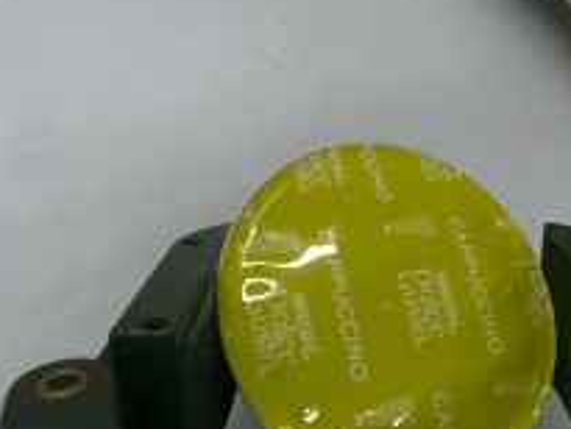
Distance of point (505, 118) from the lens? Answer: 0.150 m
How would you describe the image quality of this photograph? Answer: The image is somewhat soft and low in resolution, with bright glare on the shiny yellow lid.
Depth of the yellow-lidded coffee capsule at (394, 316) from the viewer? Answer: 0.083 m
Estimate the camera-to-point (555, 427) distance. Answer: 0.111 m
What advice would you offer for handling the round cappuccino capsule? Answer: Grip its sides gently; avoid puncturing the lid.
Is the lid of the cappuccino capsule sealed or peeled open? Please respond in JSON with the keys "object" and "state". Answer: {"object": "cappuccino capsule lid", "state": "sealed"}
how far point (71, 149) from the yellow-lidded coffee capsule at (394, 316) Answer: 0.103 m
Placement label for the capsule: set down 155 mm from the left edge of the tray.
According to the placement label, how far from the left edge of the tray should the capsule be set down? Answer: 155 mm
